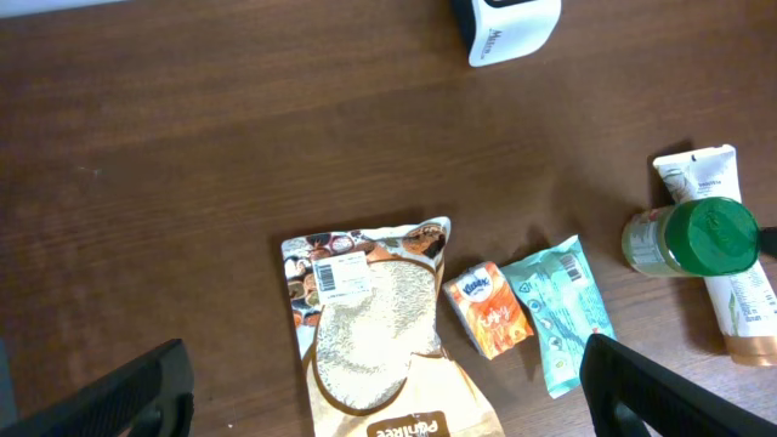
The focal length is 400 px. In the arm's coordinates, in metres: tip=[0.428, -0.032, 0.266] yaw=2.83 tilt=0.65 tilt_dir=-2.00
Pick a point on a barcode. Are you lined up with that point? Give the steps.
Barcode: pixel (567, 260)
Spot straight below the gripper: (360, 313)
Error right in the image ≈ 0.188 m
Error up in the image ≈ 0.049 m
Image right, in the arm's axes = (cos(yaw), sin(yaw)) = (cos(2.83), sin(2.83)) = (-0.952, 0.307)
Image up, in the arm's axes = (-sin(yaw), cos(yaw)) = (-0.307, -0.952)
Move = error right * image right + error up * image up = 0.188 * (-0.952, 0.307) + 0.049 * (-0.307, -0.952) = (-0.194, 0.011) m
Goal = tip + move = (0.428, -0.032) + (-0.194, 0.011) = (0.234, -0.021) m
Length of the move = sqrt((-0.194)^2 + 0.011^2) = 0.194 m
Lined up (within 0.02 m)? 0.194 >= 0.02, so no
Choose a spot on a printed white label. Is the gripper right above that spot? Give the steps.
Printed white label: pixel (341, 272)
Spot straight below the gripper: (360, 313)
Error right in the image ≈ -0.018 m
Error up in the image ≈ 0.036 m
Image right, in the arm's axes = (cos(yaw), sin(yaw)) = (cos(2.83), sin(2.83)) = (-0.952, 0.307)
Image up, in the arm's axes = (-sin(yaw), cos(yaw)) = (-0.307, -0.952)
Move = error right * image right + error up * image up = -0.018 * (-0.952, 0.307) + 0.036 * (-0.307, -0.952) = (0.006, -0.040) m
Goal = tip + move = (0.428, -0.032) + (0.006, -0.040) = (0.434, -0.072) m
Length of the move = sqrt(0.006^2 + (-0.040)^2) = 0.040 m
Lined up (within 0.02 m)? 0.040 >= 0.02, so no
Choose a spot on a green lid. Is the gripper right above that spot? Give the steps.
Green lid: pixel (710, 234)
Spot straight below the gripper: (360, 313)
Error right in the image ≈ 0.284 m
Error up in the image ≈ 0.067 m
Image right, in the arm's axes = (cos(yaw), sin(yaw)) = (cos(2.83), sin(2.83)) = (-0.952, 0.307)
Image up, in the arm's axes = (-sin(yaw), cos(yaw)) = (-0.307, -0.952)
Move = error right * image right + error up * image up = 0.284 * (-0.952, 0.307) + 0.067 * (-0.307, -0.952) = (-0.291, 0.023) m
Goal = tip + move = (0.428, -0.032) + (-0.291, 0.023) = (0.137, -0.009) m
Length of the move = sqrt((-0.291)^2 + 0.023^2) = 0.292 m
Lined up (within 0.02 m)? 0.292 >= 0.02, so no
